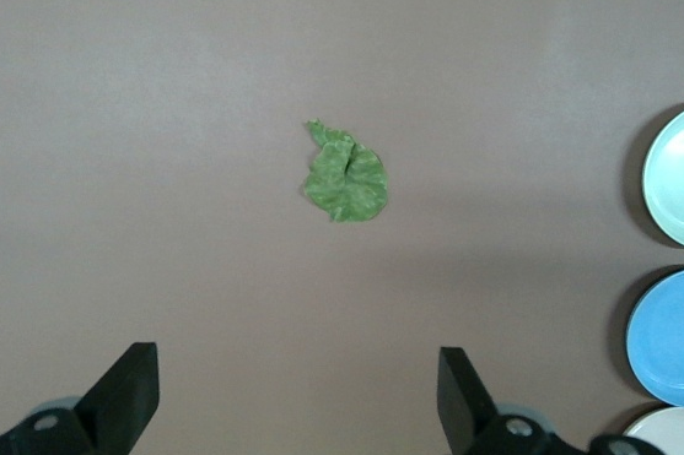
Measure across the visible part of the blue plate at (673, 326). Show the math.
Real size ≈ 18.0 cm
Edge pixels: (672, 275), (672, 404)
Size in the image = 404 - 275 = 129 px
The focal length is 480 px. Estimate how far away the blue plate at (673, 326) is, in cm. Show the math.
Distance from the camera = focal length · real size / size in the image = 480 · 18.0 / 129 = 67.0 cm
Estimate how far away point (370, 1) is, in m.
0.609
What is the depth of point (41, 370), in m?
0.667
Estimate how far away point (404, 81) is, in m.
0.620
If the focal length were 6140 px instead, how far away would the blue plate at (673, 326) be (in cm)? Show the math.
Distance from the camera = focal length · real size / size in the image = 6140 · 18.0 / 129 = 856.7 cm
